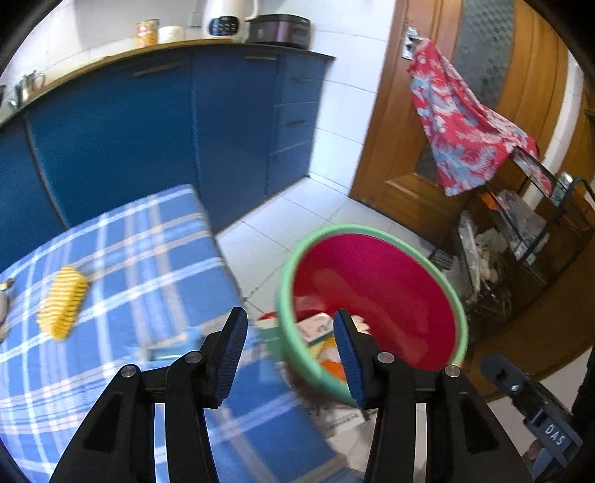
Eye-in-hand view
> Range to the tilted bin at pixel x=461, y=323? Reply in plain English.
22 centimeters or so.
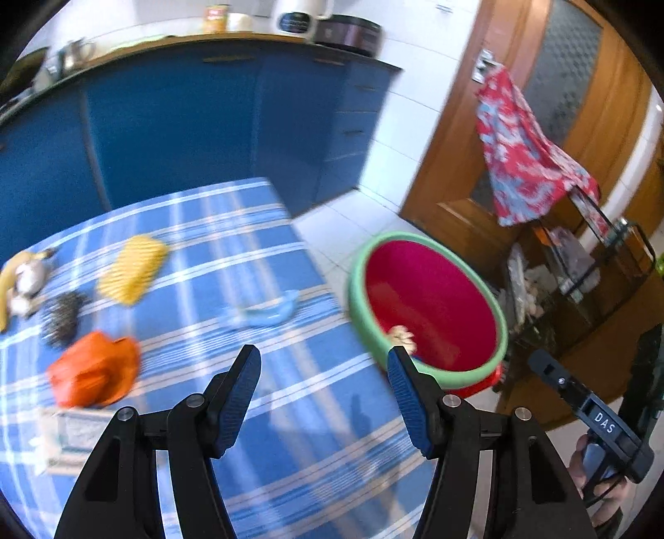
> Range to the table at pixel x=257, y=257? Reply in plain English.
28 centimeters or so.
